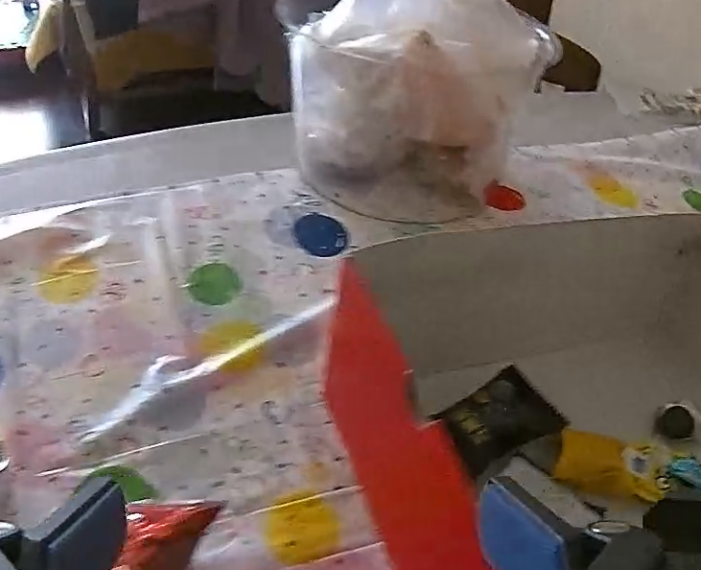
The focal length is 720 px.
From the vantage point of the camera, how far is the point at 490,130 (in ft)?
1.834

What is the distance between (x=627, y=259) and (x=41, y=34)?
6.346ft

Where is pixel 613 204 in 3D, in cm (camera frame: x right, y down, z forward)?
(24.9, -7.7, 64.9)

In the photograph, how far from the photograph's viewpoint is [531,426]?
0.396 meters

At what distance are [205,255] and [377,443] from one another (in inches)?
9.16

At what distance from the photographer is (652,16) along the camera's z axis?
1122mm

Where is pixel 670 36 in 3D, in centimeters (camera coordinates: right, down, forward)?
(55.3, -42.8, 109.7)

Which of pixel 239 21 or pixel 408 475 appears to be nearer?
pixel 408 475

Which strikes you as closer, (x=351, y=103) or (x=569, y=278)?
(x=569, y=278)

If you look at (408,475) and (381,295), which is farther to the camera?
(381,295)

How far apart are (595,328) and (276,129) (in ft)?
1.188

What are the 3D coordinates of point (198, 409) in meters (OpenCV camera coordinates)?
(-0.090, 0.073, 0.415)

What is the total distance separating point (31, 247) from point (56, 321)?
0.087 meters

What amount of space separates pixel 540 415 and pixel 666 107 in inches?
24.39

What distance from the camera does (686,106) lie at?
2.796 ft

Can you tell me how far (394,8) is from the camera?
0.492 m

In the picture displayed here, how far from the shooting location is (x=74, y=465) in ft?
1.219

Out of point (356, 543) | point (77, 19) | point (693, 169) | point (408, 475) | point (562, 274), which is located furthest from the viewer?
point (77, 19)

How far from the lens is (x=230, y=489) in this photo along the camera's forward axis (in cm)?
37.5

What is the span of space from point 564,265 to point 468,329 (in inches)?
2.86

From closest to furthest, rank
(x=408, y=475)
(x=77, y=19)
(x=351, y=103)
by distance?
(x=408, y=475) → (x=351, y=103) → (x=77, y=19)

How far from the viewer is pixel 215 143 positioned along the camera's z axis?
65.1cm

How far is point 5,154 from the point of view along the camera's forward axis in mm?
2031
